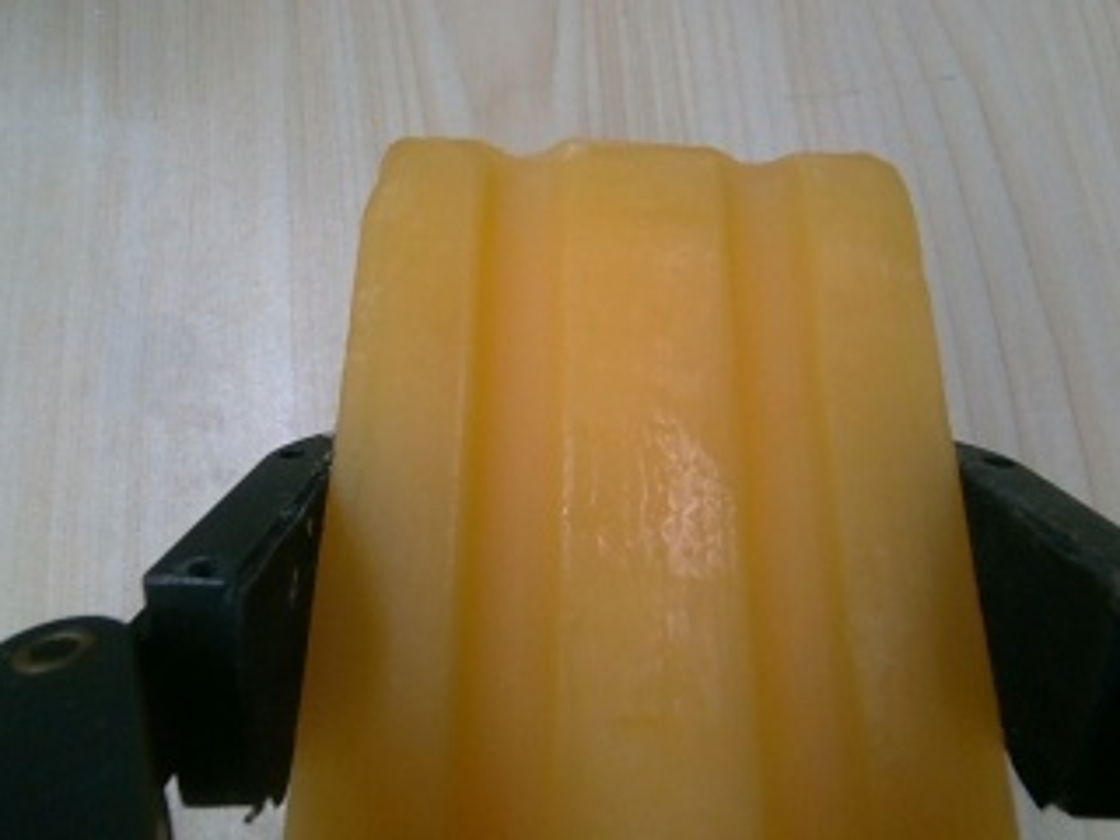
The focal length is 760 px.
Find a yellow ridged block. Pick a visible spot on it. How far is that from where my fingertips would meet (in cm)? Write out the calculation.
Where the fingertips would meet: pixel (615, 463), depth ≈ 11.2 cm
Yellow ridged block: pixel (645, 638), depth ≈ 7.3 cm
Ahead = object depth - fingertip depth = 7.3 - 11.2 = -3.9 cm
Right of the fingertips ≈ 0.0 cm
Down from the fingertips ≈ 1.4 cm
Total distance = √(ahead² + right² + down²) = √((-3.9)² + 0.0² + 1.4²) = 4.1 cm
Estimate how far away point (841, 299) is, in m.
0.083
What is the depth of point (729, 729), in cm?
7.0
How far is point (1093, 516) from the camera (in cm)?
7.3
